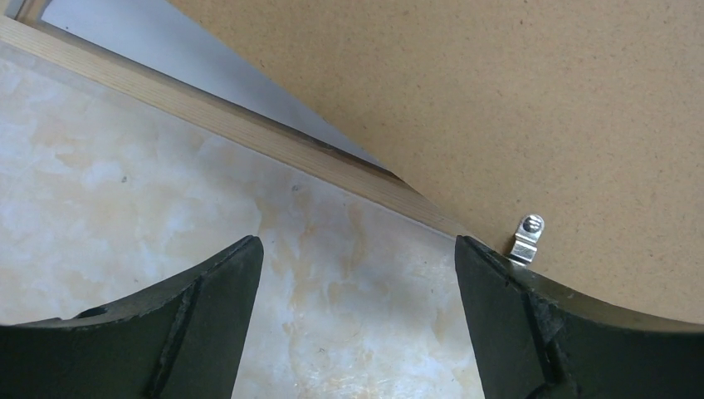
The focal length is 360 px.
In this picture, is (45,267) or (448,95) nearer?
(448,95)

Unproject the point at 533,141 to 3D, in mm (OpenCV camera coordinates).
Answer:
(60, -20, 123)

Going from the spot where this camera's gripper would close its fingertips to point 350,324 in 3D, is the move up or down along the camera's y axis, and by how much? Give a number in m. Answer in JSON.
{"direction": "down", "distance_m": 0.058}

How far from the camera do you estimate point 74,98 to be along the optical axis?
0.743 feet

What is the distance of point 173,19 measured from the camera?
23.0 cm

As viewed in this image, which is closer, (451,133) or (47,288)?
(451,133)

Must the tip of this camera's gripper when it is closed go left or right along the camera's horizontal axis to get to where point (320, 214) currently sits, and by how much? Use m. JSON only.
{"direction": "left", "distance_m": 0.024}

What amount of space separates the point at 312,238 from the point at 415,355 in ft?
0.317

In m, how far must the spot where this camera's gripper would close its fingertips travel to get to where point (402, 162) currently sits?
0.042

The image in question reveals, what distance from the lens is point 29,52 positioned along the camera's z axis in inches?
8.35

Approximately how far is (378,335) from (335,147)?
120 millimetres

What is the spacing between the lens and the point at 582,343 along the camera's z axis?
0.214 ft

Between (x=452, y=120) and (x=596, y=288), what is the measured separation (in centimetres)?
8.0

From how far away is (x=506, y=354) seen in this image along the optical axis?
98 millimetres

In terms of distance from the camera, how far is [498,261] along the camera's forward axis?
0.112 meters

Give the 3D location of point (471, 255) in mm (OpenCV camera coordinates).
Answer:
(41, 20, 128)

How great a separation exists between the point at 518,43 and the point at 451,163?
0.146ft

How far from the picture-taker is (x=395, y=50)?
122mm

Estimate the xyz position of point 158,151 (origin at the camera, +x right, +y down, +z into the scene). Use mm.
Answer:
(-127, -30, 226)

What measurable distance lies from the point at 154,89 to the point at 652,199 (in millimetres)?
248

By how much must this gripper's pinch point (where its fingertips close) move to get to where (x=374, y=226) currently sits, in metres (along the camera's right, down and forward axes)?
(0.011, -0.002, 0.077)

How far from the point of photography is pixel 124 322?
65 millimetres

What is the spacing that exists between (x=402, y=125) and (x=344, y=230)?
112 millimetres

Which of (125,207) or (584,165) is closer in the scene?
(584,165)

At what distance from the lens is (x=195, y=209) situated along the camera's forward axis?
22.4 centimetres
